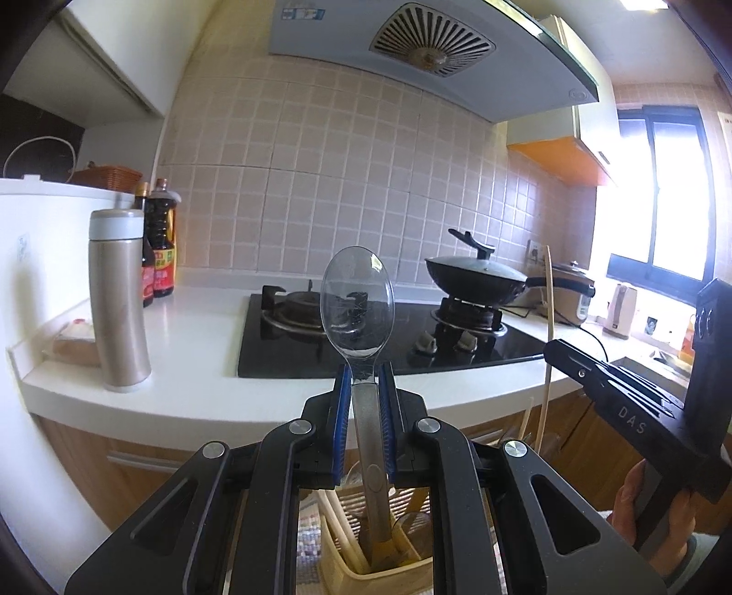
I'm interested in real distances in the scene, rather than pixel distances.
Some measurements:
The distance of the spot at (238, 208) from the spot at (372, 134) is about 46.9 centimetres.
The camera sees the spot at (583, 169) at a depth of 84.6 centimetres.
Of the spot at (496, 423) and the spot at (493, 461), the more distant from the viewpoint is the spot at (496, 423).
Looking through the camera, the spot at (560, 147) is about 75.9 centimetres away.
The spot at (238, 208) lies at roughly 70.7 centimetres from the camera.
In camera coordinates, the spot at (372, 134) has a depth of 77.1 centimetres.
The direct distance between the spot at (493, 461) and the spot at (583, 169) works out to 136.2 centimetres.
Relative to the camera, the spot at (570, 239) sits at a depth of 116.3 centimetres.
